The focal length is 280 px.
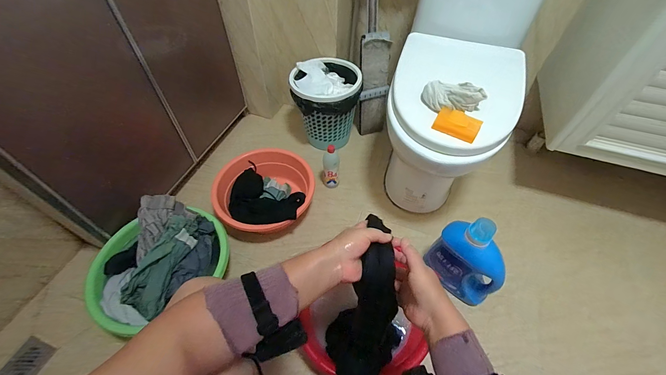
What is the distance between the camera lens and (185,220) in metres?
0.823

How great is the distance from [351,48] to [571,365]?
1290 millimetres

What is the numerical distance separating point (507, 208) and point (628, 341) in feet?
1.498

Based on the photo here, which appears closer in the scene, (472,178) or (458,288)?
(458,288)

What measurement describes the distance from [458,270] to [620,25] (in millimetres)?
704

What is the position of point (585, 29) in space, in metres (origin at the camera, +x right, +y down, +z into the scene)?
(0.727, -0.455, 0.816)

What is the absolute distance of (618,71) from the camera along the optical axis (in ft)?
2.151

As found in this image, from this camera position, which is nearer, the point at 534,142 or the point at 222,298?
the point at 222,298

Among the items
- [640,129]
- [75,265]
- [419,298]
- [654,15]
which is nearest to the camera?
[419,298]

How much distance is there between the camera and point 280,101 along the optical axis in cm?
130.6

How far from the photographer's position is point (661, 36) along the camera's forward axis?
0.583 meters

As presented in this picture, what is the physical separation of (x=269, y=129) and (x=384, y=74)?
0.550m

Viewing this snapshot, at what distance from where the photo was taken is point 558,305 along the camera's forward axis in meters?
0.834

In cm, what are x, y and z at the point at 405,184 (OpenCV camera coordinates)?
(25.1, -1.2, 97.5)

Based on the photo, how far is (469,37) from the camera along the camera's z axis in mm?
897

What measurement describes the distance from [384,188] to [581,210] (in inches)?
27.49

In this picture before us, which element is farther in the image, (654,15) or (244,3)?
(244,3)

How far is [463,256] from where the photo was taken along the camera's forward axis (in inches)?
29.62

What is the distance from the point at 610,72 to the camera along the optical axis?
668mm

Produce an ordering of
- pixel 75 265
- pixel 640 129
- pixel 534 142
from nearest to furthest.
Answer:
pixel 640 129 < pixel 75 265 < pixel 534 142

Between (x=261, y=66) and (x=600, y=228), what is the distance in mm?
1367

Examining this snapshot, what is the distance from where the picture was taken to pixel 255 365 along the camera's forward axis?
455 mm

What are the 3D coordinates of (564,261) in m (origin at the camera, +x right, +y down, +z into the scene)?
(0.740, 0.236, 0.903)
